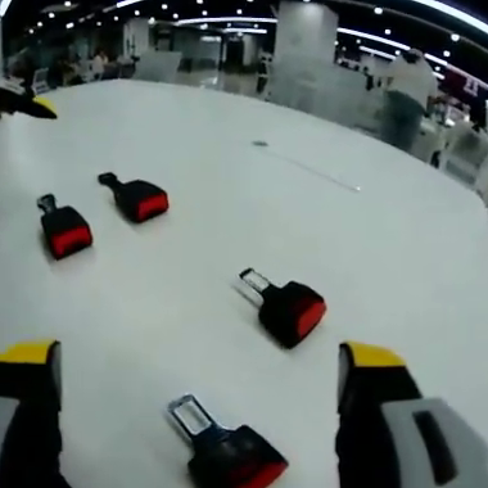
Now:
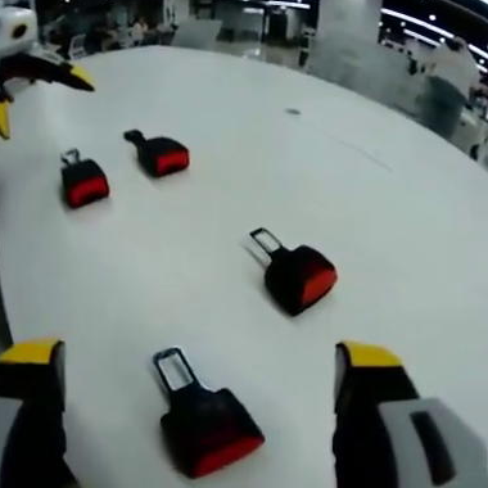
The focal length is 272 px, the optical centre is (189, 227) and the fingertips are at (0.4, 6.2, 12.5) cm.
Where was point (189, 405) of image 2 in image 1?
[212, 445]
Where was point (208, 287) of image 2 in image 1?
[206, 330]
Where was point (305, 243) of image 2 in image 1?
[293, 279]
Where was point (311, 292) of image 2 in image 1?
[304, 324]
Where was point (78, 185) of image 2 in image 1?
[61, 234]
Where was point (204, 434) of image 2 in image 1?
[232, 469]
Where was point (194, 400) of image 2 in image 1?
[216, 440]
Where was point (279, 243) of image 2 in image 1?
[267, 281]
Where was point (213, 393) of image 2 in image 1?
[233, 431]
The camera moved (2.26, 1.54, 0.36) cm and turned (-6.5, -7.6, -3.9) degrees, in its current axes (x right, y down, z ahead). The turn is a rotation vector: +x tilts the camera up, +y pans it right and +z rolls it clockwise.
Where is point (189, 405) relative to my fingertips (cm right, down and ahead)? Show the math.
In image 1: (212, 445)
Lens distortion: noticeable, but triangulation still works here
Without the rotation = (212, 445) rotated by (6.5, 7.6, 3.9) degrees = (233, 403)
Shift in x = 233 - 189 = 44 px
Pixels from centre = 233 - 189 = 44 px
Depth = (focal length * move right - pixels from centre * move ahead) / shift = (272 * 2.26 - 44 * 0.36) / 44 = (614.72 - 15.84) / 44 = 598.88 / 44 = 13.6 cm
Right of the camera ~ 0.0 cm
Down from the camera ~ 10.5 cm
From the fingertips = (right, down, depth) - fingertips = (0.0, 10.5, 13.6) - (0.4, 6.2, 12.5) = (-0.4, 4.3, 1.1) cm
Between the fingers? no
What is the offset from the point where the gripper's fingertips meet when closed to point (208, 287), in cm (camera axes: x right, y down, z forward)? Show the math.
In image 1: (206, 330)
Lens distortion: small
Without the rotation = (206, 330) rotated by (6.5, 7.6, 3.9) degrees = (236, 299)
Shift in x = 236 - 208 = 28 px
Pixels from centre = 236 - 189 = 47 px
Depth = (focal length * move right - pixels from centre * move ahead) / shift = (272 * 2.26 - 47 * 0.36) / 28 = (614.72 - 16.92) / 28 = 597.8 / 28 = 21.3 cm
Right of the camera = (x - centre x) * depth / focal length = (208 - 189) * 21.3 / 272 = 1.5 cm
Down from the camera = (y - centre y) * depth / focal length = (287 - 227) * 21.3 / 272 = 4.7 cm
From the fingertips = (right, down, depth) - fingertips = (1.5, 4.7, 21.3) - (0.4, 6.2, 12.5) = (1.1, -1.5, 8.8) cm
Between the fingers? no
